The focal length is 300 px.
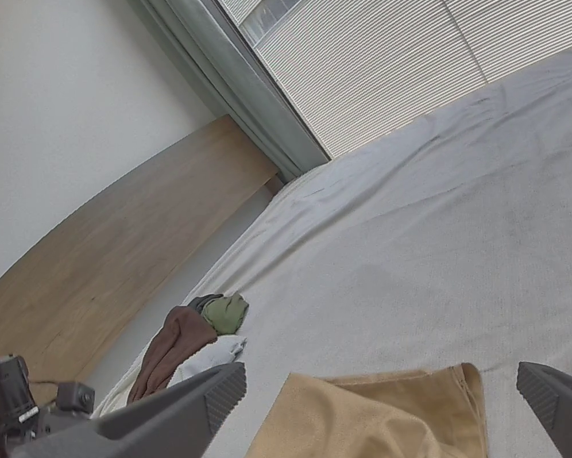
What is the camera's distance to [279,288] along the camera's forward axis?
59.4cm

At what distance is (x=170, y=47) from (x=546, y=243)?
1.71 meters

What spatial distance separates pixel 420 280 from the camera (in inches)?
12.50

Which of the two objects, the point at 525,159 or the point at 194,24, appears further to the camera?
the point at 194,24

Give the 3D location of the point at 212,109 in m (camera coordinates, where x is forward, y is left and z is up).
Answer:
(1.496, 0.395, 0.596)

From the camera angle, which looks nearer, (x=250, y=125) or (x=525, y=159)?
(x=525, y=159)

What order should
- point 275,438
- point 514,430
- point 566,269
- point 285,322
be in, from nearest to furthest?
point 514,430 < point 566,269 < point 275,438 < point 285,322

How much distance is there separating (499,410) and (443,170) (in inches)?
17.25

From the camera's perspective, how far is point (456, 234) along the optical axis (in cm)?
32.9

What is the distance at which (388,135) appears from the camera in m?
1.02

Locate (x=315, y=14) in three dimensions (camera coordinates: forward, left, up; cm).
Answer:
(109.7, -7.1, 90.2)

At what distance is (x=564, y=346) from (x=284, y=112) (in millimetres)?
1361

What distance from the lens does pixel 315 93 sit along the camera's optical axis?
4.297 ft

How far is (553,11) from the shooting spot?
0.58m

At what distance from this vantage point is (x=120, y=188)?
1.10 meters

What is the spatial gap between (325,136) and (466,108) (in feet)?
2.58

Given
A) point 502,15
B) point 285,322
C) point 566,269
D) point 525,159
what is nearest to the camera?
point 566,269

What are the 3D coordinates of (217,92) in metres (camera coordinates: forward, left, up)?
(1.389, 0.354, 0.639)

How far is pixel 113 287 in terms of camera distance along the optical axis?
0.98m

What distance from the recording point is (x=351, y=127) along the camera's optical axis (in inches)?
51.16

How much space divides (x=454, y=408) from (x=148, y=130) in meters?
1.44

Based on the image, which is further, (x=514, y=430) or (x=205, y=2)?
(x=205, y=2)

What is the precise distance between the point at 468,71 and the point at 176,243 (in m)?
1.29
